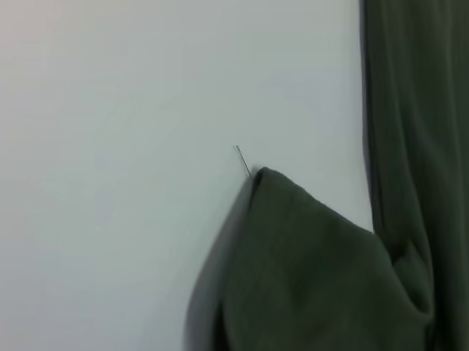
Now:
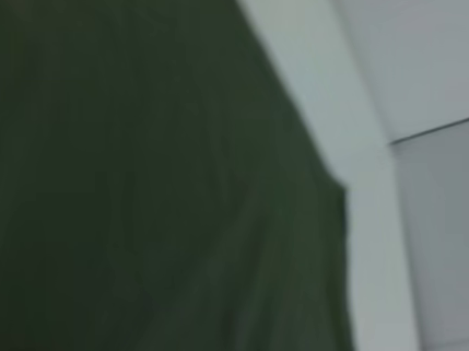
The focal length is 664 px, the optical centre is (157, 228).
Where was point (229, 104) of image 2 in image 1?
out of view
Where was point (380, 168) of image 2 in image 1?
out of view
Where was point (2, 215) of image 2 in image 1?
[440, 122]
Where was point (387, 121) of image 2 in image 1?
out of view
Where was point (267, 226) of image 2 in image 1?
out of view
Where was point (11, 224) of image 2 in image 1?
[446, 128]
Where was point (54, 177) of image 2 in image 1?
[464, 87]
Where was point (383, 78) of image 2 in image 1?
out of view
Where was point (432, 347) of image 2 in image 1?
out of view
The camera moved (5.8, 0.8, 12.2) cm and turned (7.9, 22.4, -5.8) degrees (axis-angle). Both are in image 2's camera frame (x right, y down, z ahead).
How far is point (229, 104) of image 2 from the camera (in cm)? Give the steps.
Same point in image 1: out of view, so can't triangulate
Depth: about 47.4 cm
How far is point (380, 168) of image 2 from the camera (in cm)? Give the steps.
Same point in image 1: out of view, so can't triangulate
Depth: about 102.5 cm
